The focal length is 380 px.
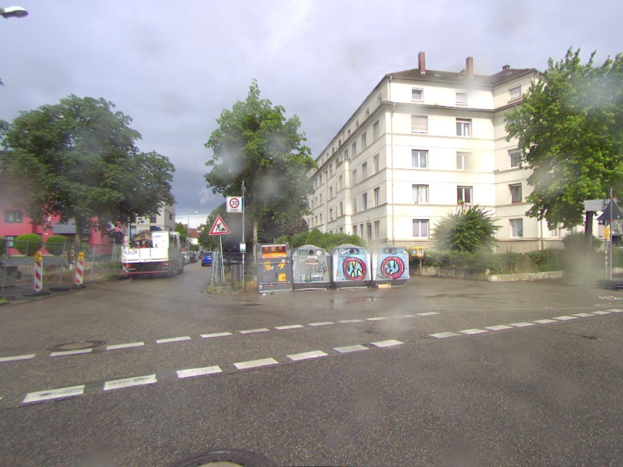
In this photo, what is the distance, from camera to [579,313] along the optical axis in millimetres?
7857

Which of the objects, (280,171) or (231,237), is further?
(231,237)

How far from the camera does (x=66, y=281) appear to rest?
20.0 m

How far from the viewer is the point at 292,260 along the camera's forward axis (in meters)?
14.1

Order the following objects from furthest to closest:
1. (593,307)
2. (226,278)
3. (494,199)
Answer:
(494,199) → (226,278) → (593,307)

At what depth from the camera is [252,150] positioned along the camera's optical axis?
48.3ft

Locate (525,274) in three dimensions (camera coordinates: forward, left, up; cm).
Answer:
(1758, -993, -185)

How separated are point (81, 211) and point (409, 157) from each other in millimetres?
25773

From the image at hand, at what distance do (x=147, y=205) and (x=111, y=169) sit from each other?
274 inches

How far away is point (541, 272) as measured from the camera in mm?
18444

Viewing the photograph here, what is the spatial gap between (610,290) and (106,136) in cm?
2625

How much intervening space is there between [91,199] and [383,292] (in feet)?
50.6

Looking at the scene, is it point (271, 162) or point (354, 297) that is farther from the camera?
point (271, 162)

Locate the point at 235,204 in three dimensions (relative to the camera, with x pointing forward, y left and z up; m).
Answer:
(14.97, 2.95, 1.06)

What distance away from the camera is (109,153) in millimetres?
24349

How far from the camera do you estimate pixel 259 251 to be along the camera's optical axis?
13.7m

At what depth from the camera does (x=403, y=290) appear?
1473 cm

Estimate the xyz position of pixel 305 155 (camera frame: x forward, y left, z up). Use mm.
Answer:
(14999, 236, 2908)

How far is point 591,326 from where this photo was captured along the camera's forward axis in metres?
6.75

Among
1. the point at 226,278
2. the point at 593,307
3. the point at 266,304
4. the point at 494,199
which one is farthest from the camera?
the point at 494,199

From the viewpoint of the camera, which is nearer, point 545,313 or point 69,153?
point 545,313

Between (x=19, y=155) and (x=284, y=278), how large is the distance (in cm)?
1511

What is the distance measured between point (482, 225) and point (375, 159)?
56.4 feet
